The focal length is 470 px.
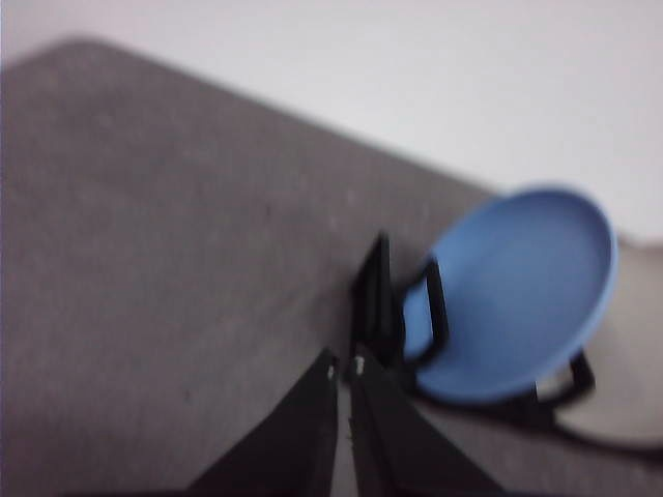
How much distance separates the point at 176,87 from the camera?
0.674 meters

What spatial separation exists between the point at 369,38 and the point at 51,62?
1.376ft

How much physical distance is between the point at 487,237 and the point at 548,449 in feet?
0.639

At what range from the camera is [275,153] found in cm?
63.0

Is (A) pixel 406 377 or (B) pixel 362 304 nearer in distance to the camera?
(A) pixel 406 377

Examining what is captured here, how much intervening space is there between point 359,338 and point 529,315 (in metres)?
0.138

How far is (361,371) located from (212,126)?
1.897 feet

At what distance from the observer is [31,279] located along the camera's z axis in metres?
0.360

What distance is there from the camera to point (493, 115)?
0.727 m

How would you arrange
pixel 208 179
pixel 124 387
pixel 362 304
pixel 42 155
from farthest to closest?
pixel 208 179 > pixel 42 155 > pixel 362 304 > pixel 124 387

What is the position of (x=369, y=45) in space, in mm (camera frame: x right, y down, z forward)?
(35, -292, 679)

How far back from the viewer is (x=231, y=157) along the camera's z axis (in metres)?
0.584

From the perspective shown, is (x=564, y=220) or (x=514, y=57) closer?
(x=564, y=220)

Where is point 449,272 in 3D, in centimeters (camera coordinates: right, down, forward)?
(10.3, 2.5, 46.5)

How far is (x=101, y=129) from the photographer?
0.530m

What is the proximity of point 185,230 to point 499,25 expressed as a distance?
50.5 cm

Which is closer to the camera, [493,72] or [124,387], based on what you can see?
[124,387]

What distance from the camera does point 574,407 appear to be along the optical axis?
1.358 feet

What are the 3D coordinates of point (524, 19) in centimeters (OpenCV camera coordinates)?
(24.4, -31.1, 64.3)

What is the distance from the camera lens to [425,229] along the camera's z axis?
0.622 metres

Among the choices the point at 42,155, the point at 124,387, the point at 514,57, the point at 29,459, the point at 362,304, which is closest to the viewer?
the point at 29,459

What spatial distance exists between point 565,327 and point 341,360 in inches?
10.90

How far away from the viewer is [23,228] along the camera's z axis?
0.392 m
